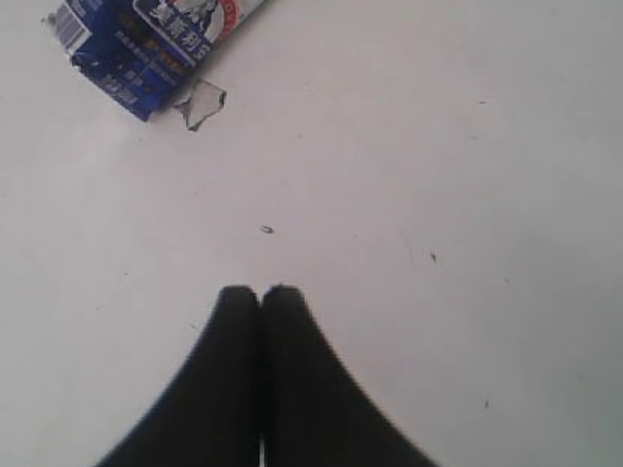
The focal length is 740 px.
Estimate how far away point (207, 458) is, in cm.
7.1
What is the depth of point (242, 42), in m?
0.294
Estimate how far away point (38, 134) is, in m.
0.332
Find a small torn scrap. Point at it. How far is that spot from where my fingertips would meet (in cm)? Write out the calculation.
Where the fingertips would meet: at (259, 340), depth ≈ 12.0 cm
Small torn scrap: at (207, 101), depth ≈ 28.7 cm
Ahead = object depth - fingertip depth = 28.7 - 12.0 = 16.7 cm
Right of the fingertips ≈ -1.8 cm
Down from the fingertips ≈ -4.8 cm
Total distance = sqrt(ahead^2 + right^2 + down^2) = sqrt(16.7^2 + (-1.8)^2 + (-4.8)^2) = 17.5 cm
